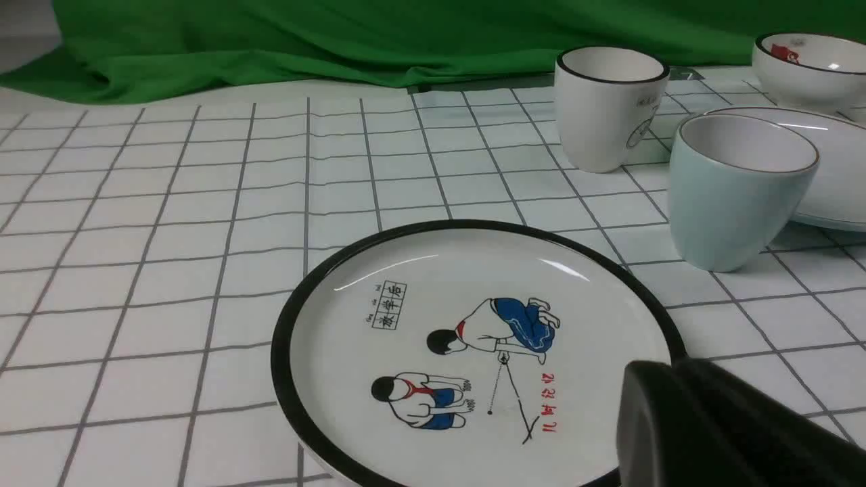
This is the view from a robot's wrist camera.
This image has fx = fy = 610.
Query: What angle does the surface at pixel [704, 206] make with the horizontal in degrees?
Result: 78
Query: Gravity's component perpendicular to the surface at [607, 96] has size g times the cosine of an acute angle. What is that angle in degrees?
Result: 79
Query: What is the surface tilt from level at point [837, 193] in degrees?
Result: 2
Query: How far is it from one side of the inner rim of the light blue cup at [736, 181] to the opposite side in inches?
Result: 2.9
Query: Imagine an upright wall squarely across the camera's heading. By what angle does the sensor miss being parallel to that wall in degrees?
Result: 36
